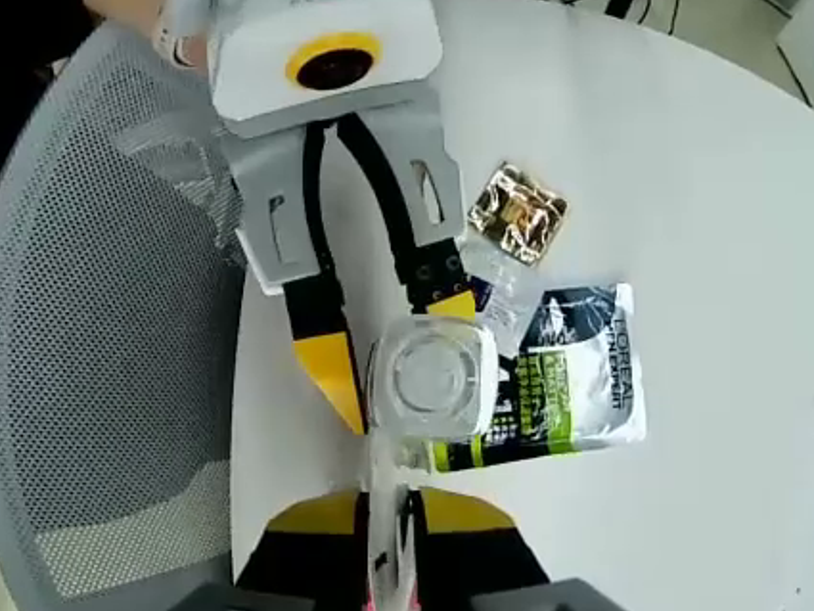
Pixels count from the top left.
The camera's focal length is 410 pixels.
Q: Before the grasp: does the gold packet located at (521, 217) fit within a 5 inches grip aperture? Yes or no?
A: Yes.
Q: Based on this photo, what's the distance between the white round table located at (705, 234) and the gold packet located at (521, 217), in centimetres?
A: 18.1
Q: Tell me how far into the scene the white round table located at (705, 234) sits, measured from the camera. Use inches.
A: 10.8
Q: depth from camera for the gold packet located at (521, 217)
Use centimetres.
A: 28.0
